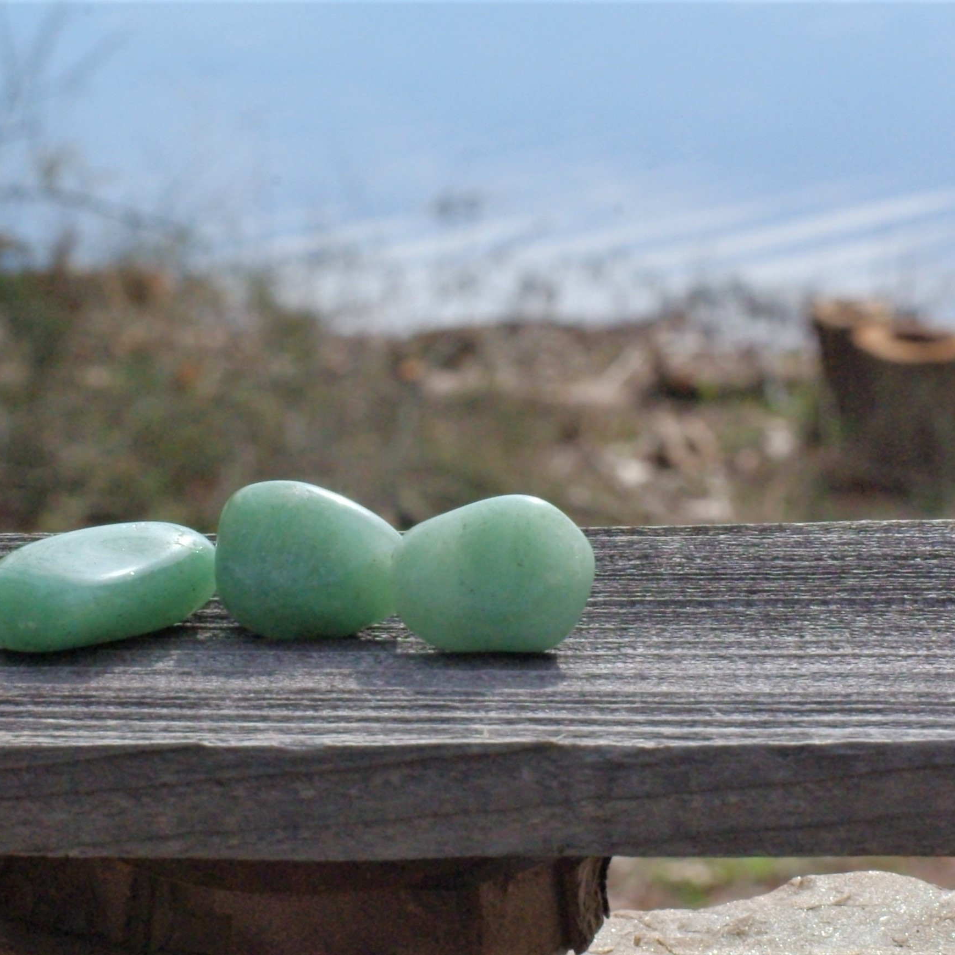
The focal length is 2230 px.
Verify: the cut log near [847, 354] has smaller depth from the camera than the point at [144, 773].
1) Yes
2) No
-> 2
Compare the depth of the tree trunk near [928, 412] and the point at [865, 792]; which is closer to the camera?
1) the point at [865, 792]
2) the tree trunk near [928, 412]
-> 1
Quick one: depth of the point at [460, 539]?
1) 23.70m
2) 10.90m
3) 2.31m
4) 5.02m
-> 3
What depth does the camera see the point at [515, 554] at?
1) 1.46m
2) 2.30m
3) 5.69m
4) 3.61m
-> 2
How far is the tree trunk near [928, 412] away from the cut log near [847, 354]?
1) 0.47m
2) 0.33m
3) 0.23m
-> 3
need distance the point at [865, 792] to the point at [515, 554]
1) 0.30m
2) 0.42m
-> 2
